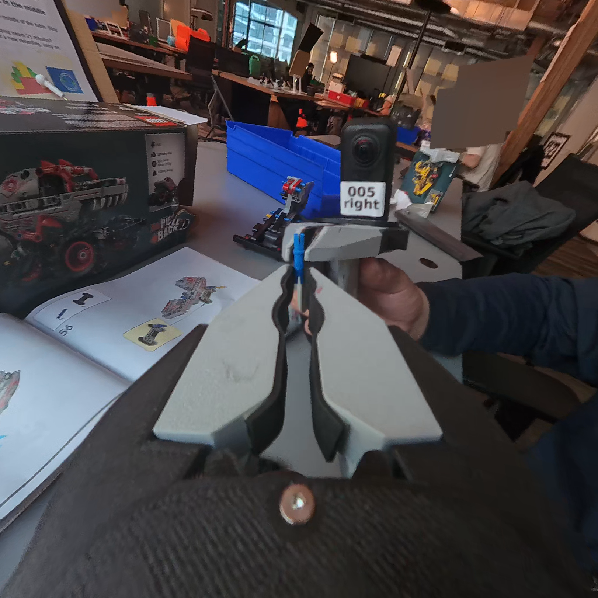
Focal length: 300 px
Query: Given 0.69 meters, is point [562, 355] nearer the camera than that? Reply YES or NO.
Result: YES
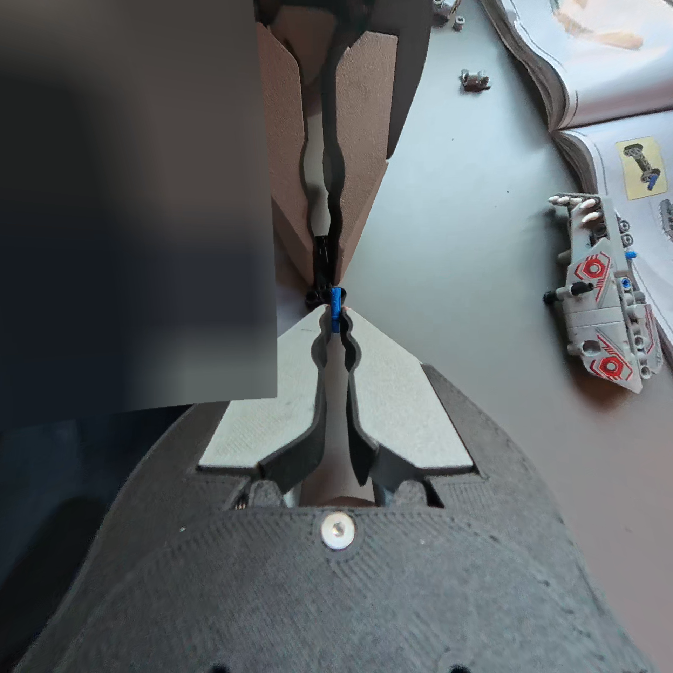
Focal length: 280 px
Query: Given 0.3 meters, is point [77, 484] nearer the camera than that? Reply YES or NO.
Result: YES
